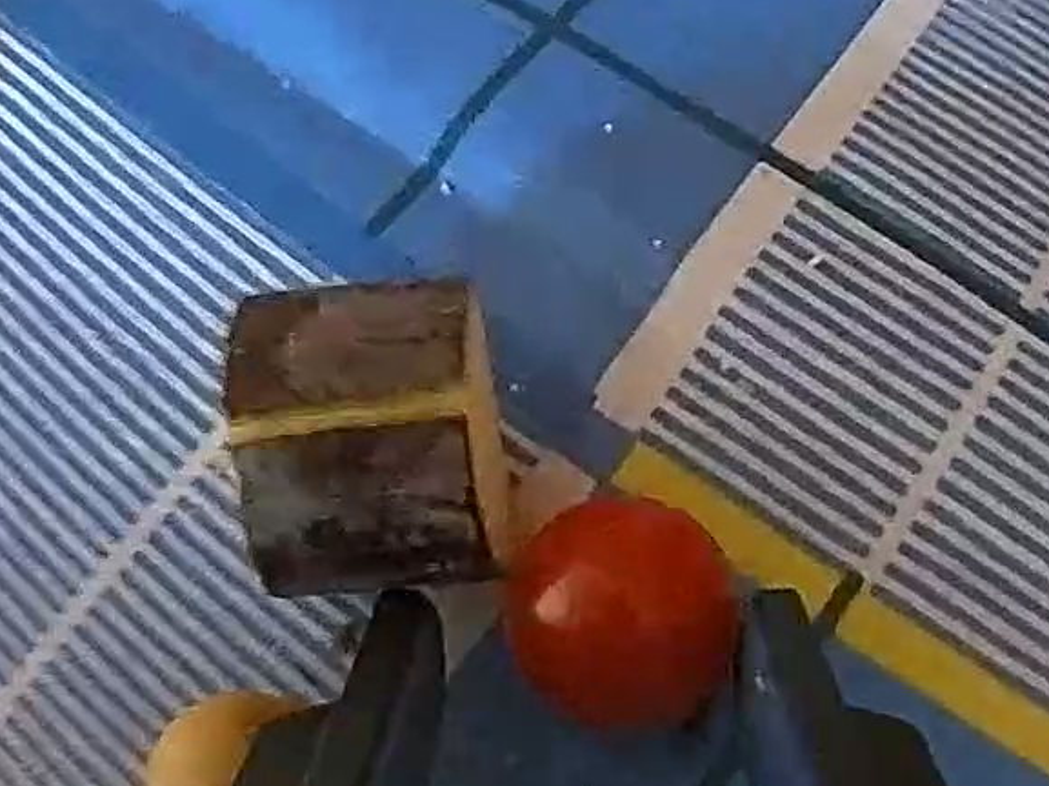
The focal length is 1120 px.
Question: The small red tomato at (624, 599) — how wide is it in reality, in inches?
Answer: 1.0

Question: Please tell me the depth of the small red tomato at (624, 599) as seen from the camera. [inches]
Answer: 4.5

